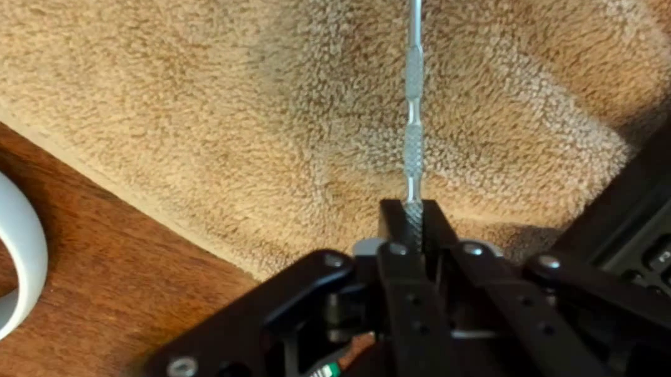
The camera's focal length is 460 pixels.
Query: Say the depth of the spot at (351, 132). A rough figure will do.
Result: 0.19 metres
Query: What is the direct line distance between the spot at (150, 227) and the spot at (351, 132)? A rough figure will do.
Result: 0.10 metres
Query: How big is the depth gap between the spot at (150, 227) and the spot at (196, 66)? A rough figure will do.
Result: 0.03 metres
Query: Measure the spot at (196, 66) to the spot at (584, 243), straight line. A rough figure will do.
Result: 0.17 metres
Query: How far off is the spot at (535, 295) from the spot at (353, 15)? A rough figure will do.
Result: 0.12 metres
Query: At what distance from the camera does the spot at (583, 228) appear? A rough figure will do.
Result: 0.20 metres
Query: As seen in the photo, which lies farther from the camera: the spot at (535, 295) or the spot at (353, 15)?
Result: The spot at (353, 15)
